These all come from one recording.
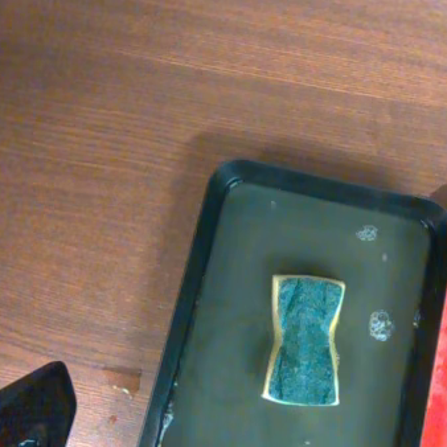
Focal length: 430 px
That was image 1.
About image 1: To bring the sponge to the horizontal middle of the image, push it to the left.
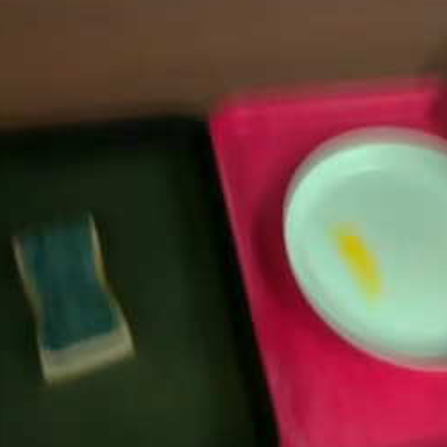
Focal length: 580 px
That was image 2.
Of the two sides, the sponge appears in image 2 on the left.
